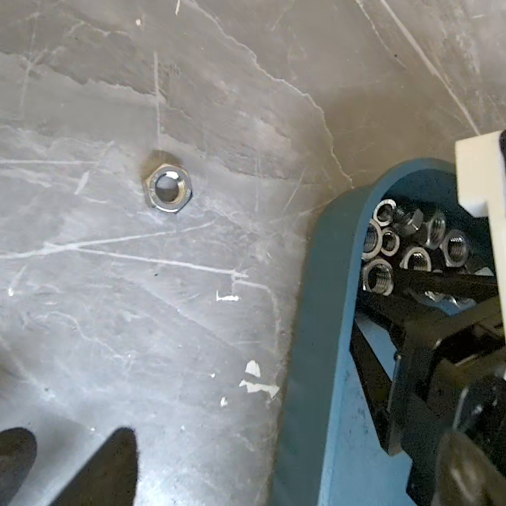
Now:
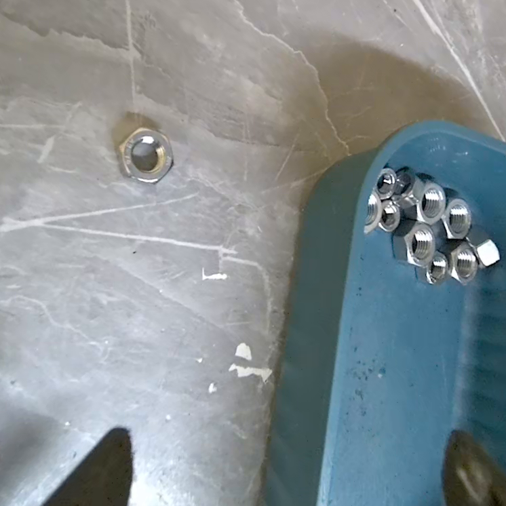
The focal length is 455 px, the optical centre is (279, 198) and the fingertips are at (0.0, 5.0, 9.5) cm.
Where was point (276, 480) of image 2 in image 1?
[281, 491]
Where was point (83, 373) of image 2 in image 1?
[108, 383]
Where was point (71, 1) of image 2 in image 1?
[107, 54]
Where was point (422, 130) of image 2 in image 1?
[417, 166]
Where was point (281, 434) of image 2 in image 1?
[286, 447]
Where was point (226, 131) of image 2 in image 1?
[240, 166]
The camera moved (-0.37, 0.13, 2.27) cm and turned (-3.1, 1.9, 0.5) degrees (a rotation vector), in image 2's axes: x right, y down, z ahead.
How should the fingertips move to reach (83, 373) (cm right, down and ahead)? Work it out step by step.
In image 1: (108, 383)
Lens distortion: small, but non-square pixels can throw off triangulation
Depth ≈ 19.1 cm
Right of the camera ≈ -8.3 cm
Down from the camera ≈ 6.9 cm
Offset = (right, down, depth) − fingertips = (-8.3, 6.9, 19.1) − (0.0, 5.0, 9.5) = (-8.3, 1.9, 9.6) cm
Would the fingertips close on that exact spot? no
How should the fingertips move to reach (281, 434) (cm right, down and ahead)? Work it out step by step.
In image 1: (286, 447)
Lens distortion: small, but non-square pixels can throw off triangulation
Depth ≈ 21.7 cm
Right of the camera ≈ 0.1 cm
Down from the camera ≈ 10.6 cm
Offset = (right, down, depth) − fingertips = (0.1, 10.6, 21.7) − (0.0, 5.0, 9.5) = (0.1, 5.6, 12.2) cm
Would the fingertips close on that exact spot? no
